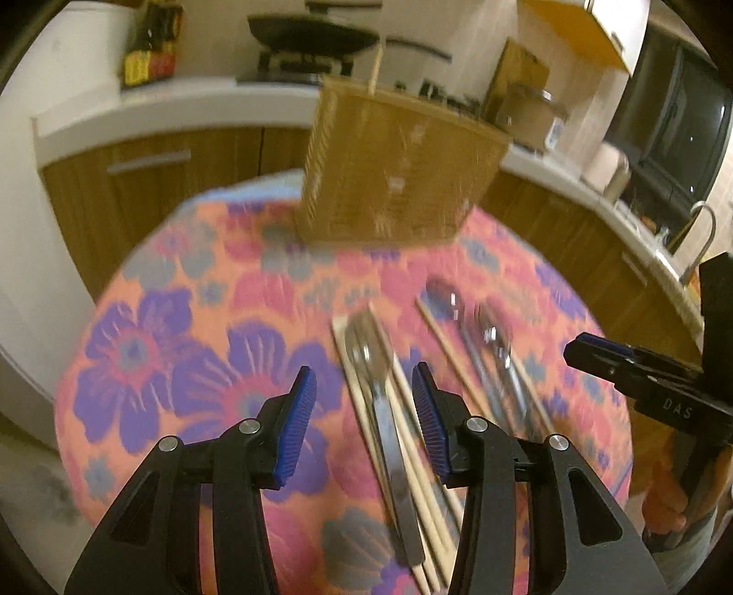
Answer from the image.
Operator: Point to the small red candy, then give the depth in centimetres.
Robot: I don't see any small red candy in this image.
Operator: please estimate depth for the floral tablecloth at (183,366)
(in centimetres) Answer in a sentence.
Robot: I'd say 14.7cm.
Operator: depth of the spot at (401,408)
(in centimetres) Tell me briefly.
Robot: Approximately 17.3cm.
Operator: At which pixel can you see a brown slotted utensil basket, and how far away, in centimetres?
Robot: (394,165), 20.6cm
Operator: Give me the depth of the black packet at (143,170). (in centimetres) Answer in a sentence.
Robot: I don't see any black packet in this image.
